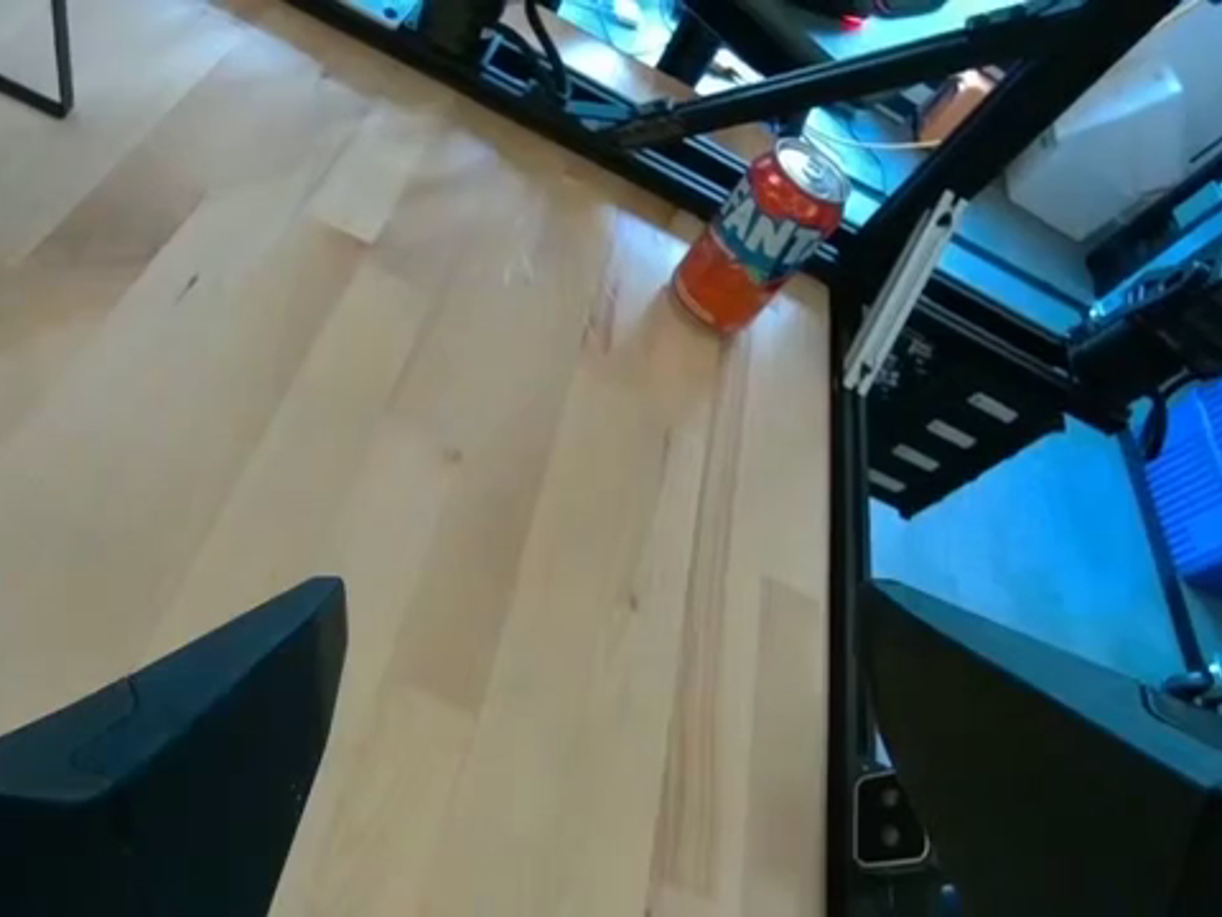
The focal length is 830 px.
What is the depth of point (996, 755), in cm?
7.6
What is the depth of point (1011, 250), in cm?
289.1
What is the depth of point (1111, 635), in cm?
196.8
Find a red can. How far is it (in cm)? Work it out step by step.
Pixel: (777, 217)
Opposite edges: (689, 311), (828, 158)
Size in the image = sqrt((828 - 689)^2 + (311 - 158)^2) = 207 px
Physical size: about 12.5 cm
Distance from the camera = focal length * physical size / size in the image = 830 * 12.5 / 207 = 50.1 cm
